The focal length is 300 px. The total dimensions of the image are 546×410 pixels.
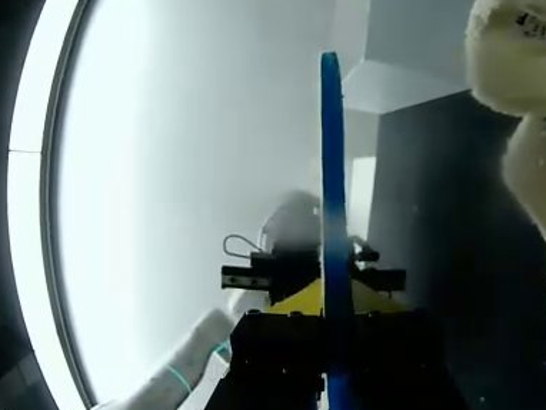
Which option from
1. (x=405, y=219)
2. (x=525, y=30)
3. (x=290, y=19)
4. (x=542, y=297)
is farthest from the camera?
(x=290, y=19)

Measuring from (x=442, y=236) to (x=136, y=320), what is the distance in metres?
1.93

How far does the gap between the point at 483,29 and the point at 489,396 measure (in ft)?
1.03

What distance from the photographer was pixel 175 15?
4.746 ft

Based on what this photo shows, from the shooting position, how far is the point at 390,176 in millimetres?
557

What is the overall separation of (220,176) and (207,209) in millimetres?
190

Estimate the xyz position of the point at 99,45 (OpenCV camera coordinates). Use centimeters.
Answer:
(-117.0, -94.4, 149.8)

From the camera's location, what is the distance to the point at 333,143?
0.334 ft

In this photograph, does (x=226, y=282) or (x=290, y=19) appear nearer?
(x=226, y=282)

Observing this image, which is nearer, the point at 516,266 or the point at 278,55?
the point at 516,266

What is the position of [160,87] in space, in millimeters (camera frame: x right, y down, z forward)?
(-653, -623, 1521)

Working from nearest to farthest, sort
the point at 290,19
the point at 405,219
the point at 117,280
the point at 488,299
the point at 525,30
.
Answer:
1. the point at 525,30
2. the point at 488,299
3. the point at 405,219
4. the point at 290,19
5. the point at 117,280

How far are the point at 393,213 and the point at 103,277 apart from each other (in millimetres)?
1856

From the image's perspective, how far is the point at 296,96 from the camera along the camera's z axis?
147.9cm

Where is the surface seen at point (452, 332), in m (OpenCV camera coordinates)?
(0.201, 0.158, 0.289)

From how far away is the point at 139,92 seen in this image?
1533 millimetres

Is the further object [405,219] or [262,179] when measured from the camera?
[262,179]

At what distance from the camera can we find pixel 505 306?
0.20 m

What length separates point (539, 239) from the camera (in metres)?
0.17

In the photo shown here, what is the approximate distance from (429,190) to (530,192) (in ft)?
1.00

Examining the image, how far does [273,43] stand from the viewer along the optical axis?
143.7cm

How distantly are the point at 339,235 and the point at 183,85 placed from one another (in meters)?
1.64

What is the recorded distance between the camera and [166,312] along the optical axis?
1708mm
